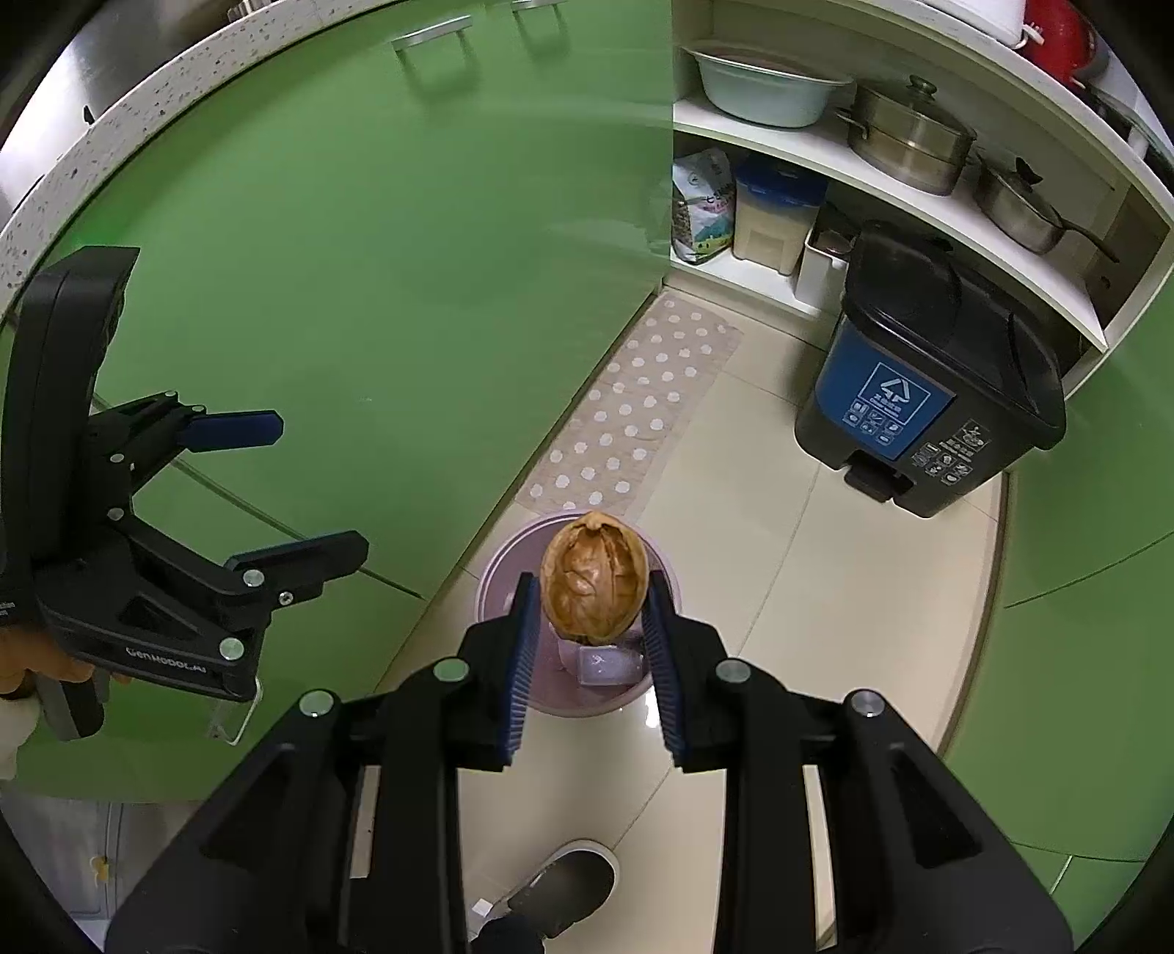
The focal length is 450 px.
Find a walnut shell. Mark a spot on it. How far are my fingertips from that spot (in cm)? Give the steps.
Where the fingertips would meet: at (591, 600), depth ≈ 12.9 cm
Walnut shell: at (593, 574), depth ≈ 12.1 cm
Forward = object depth - fingertip depth = 12.1 - 12.9 = -0.8 cm
Right of the fingertips ≈ 0.0 cm
Down from the fingertips ≈ -1.0 cm
Straight-line distance = √(forward² + right² + down²) = √((-0.8)² + 0.0² + (-1.0)²) = 1.3 cm
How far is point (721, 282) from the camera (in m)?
0.897
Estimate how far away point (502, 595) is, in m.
0.489
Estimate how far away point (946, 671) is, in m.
0.575
